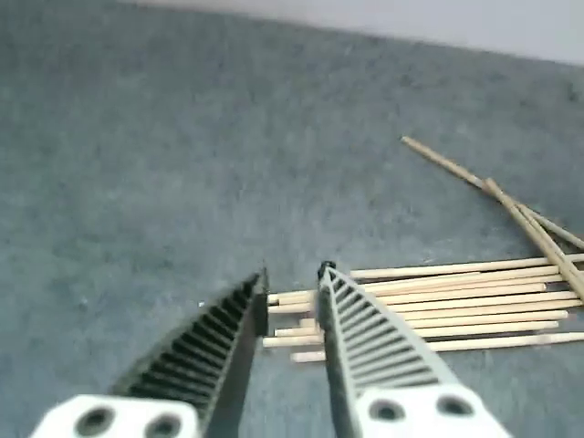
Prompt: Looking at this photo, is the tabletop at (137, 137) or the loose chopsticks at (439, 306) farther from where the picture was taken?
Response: The tabletop

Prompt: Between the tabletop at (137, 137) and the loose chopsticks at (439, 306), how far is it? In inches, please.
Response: 10.3 in

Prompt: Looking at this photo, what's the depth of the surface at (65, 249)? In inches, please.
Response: 11.1 in

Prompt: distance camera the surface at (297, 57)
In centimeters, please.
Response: 39.3 cm

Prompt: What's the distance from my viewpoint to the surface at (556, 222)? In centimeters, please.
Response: 32.4 cm

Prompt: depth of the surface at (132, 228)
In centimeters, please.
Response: 29.3 cm

